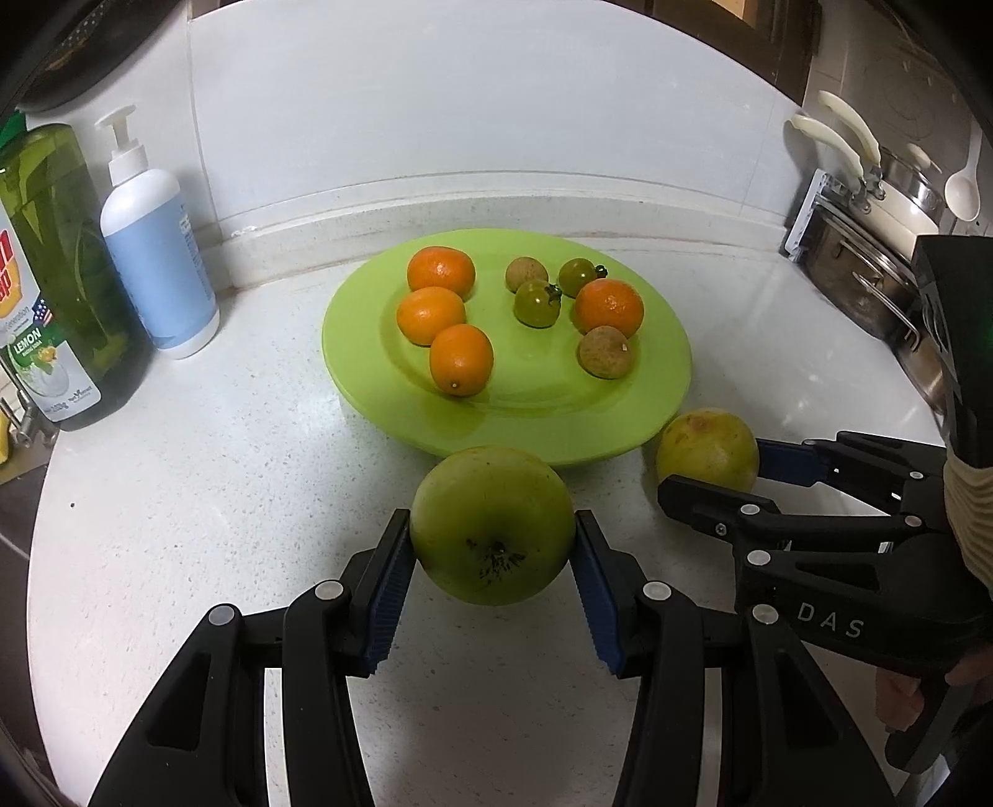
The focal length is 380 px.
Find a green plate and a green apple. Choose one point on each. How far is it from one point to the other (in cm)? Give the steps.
Green plate: pixel (543, 405), depth: about 19.2 cm
Green apple: pixel (491, 514), depth: about 9.6 cm
Gap across the image: about 4.2 cm
Depth gap = 19.2 - 9.6 = 9.6 cm
Total distance = sqrt(gap across the image^2 + depth gap^2) = sqrt(4.2^2 + 9.6^2) = 10.5 cm
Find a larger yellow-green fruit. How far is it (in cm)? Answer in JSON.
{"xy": [712, 446], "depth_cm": 13.5}
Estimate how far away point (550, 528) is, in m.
0.10
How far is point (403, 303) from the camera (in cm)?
19.7
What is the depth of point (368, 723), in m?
0.10
